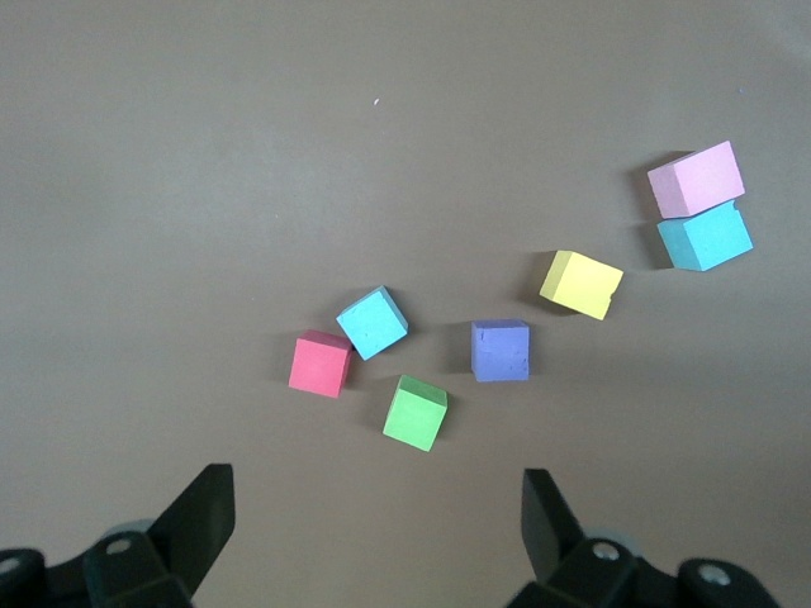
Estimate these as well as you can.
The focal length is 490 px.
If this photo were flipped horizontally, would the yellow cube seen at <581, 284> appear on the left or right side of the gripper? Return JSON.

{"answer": "left"}

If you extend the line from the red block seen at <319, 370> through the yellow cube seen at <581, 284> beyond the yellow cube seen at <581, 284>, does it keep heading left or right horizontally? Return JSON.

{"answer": "right"}

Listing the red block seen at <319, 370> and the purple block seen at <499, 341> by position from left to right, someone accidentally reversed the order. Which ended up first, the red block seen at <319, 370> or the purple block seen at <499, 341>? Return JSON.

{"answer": "the purple block"}

